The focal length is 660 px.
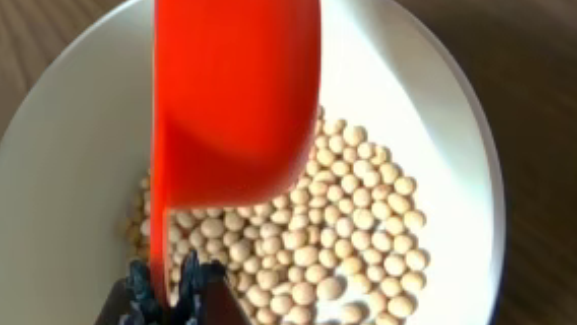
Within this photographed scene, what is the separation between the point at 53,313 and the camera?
230 millimetres

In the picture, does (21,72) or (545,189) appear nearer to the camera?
(545,189)

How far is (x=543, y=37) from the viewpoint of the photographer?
28.9 centimetres

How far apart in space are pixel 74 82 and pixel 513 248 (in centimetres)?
17.2

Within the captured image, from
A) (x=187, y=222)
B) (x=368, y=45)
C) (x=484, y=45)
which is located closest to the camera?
(x=368, y=45)

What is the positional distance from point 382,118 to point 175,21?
0.14 m

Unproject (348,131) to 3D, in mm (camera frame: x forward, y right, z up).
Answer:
(248, 20, 12)

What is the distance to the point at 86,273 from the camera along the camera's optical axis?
0.814ft

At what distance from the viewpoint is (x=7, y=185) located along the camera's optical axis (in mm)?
226

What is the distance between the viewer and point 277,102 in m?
0.10

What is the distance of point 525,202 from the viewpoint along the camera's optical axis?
0.882ft

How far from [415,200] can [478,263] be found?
7.0cm

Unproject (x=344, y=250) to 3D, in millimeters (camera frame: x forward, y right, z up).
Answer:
(238, 17, -30)

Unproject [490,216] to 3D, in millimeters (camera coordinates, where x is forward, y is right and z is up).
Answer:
(166, 45, -12)

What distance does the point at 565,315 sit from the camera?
253mm

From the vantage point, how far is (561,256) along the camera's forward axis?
259mm

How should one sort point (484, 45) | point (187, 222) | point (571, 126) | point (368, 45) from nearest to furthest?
point (368, 45), point (187, 222), point (571, 126), point (484, 45)

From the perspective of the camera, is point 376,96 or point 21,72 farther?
point 21,72

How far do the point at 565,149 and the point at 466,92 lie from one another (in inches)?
4.30

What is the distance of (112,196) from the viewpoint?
0.852 feet

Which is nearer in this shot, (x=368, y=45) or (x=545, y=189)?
(x=368, y=45)

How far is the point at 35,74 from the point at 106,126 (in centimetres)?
15.5

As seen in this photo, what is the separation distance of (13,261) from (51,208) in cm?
2.5
